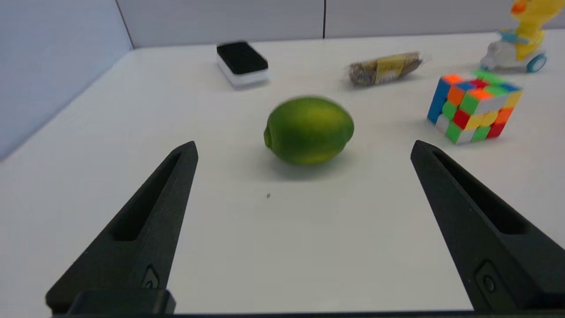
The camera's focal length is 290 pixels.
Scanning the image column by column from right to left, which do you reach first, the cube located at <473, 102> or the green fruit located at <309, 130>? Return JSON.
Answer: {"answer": "the cube"}
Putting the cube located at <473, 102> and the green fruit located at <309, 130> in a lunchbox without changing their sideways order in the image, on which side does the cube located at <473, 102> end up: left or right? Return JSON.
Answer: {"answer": "right"}
